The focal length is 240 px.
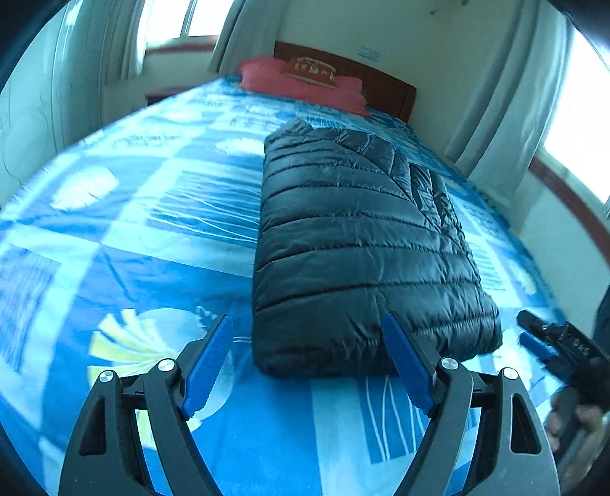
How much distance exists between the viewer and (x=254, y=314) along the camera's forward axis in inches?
5.87

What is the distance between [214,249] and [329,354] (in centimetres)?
17.0

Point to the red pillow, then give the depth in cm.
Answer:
(300, 86), 111.7 cm

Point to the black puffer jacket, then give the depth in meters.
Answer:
[366, 244], 0.178 meters

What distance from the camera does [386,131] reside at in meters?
1.09

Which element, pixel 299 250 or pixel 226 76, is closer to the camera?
pixel 299 250

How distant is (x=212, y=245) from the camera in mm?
244

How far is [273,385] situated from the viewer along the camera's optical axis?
0.527ft

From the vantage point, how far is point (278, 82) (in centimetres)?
109.5

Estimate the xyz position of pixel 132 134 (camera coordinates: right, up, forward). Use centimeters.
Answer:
(-45.8, 31.3, 42.0)

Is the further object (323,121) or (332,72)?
(332,72)

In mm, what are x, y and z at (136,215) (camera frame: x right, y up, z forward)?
(-221, 51, 241)

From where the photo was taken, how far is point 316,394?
0.16 m

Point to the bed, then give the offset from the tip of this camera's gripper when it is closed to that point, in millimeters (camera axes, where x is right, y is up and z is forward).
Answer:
(133, 229), offset (-211, 65, 94)

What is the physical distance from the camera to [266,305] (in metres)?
0.15

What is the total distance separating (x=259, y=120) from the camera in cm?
65.3

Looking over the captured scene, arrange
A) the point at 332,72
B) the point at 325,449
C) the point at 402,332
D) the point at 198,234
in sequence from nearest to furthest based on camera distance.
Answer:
the point at 402,332, the point at 325,449, the point at 198,234, the point at 332,72

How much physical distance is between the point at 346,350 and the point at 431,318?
6.4 cm

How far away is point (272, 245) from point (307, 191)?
7.1cm

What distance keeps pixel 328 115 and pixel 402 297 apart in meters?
1.08
